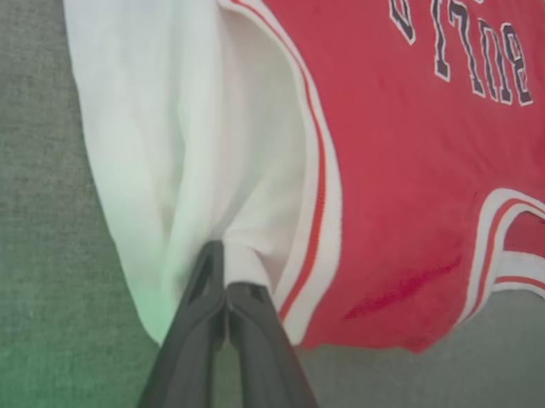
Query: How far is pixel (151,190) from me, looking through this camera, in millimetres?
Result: 92 mm
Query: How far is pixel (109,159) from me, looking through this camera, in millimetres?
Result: 90 mm
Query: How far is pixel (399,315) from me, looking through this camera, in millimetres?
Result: 145 mm
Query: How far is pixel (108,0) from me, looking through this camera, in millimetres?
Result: 94 mm
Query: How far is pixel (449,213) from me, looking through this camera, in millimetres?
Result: 165 mm
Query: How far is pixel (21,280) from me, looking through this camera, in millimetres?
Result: 77 mm
